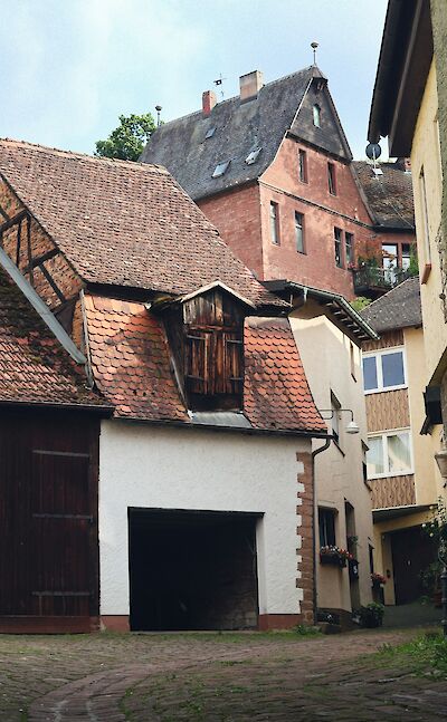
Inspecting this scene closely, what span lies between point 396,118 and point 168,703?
355 inches

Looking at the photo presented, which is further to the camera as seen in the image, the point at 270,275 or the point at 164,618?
the point at 270,275

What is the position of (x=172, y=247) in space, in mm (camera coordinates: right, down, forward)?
(-1036, -2324, 29188)

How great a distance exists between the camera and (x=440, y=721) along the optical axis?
914cm

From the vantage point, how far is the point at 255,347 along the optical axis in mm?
27891

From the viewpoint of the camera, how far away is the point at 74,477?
24.1m

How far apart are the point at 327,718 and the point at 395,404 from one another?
35.0 metres

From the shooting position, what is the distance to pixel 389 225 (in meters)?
61.6

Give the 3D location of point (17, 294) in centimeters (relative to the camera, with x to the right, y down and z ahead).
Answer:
(-384, -125, 2669)

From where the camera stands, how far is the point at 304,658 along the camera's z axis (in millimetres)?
16203

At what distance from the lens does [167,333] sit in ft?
87.1

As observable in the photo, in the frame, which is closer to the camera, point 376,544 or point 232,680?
point 232,680

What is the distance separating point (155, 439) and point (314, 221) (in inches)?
1305

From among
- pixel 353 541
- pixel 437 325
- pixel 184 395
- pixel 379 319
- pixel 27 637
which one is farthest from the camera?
pixel 379 319

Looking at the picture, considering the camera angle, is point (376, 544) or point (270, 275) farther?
point (270, 275)

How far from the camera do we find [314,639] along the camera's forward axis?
22609 mm

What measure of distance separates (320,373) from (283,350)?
3.33 meters

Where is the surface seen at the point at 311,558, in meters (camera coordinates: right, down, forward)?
(1.61, 3.64, 26.36)

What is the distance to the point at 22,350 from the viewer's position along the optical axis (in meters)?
24.9

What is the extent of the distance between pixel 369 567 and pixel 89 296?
38.7 ft

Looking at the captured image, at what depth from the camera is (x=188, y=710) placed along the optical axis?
1083 centimetres

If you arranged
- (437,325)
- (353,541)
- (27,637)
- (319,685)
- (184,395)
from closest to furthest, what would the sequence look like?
1. (319,685)
2. (437,325)
3. (27,637)
4. (184,395)
5. (353,541)

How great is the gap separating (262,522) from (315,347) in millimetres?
6401
